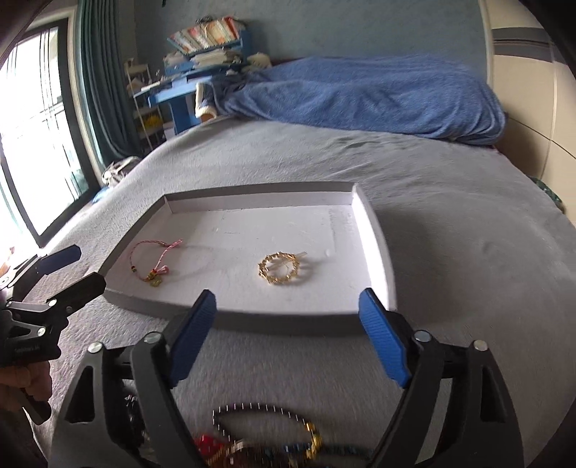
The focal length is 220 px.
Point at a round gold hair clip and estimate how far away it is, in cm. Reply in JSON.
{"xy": [280, 255], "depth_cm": 22.6}
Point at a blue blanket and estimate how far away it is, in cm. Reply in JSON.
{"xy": [427, 96], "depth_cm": 59.2}
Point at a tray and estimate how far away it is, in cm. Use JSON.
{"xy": [229, 228], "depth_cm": 28.2}
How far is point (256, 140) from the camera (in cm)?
60.6
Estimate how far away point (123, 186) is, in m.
0.452
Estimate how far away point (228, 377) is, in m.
0.139
